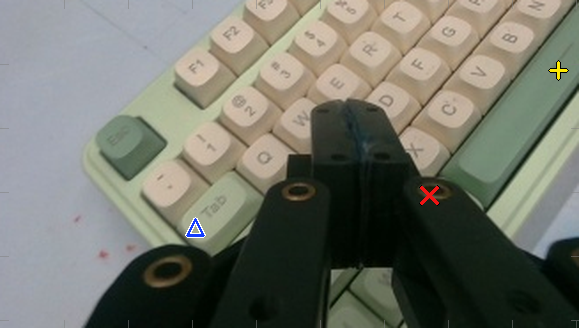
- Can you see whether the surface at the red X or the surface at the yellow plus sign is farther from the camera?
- The surface at the yellow plus sign
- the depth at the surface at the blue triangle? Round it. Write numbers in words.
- Thirteen centimetres
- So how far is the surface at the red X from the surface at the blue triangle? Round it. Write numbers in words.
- Eight centimetres
